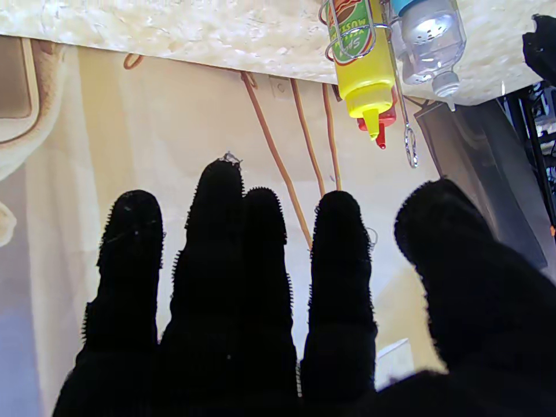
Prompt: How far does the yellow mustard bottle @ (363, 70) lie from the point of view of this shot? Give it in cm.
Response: 26.7 centimeters

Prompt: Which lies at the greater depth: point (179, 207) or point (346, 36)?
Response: point (179, 207)

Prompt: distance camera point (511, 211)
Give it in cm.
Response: 81.4 centimeters

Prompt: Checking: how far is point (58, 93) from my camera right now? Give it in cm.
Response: 27.7 centimeters

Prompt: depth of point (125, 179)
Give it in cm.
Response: 29.3 centimeters

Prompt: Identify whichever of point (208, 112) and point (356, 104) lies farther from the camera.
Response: point (208, 112)

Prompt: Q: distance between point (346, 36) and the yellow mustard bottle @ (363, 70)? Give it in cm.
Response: 3.3 centimeters

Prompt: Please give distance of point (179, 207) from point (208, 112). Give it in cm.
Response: 13.6 centimeters

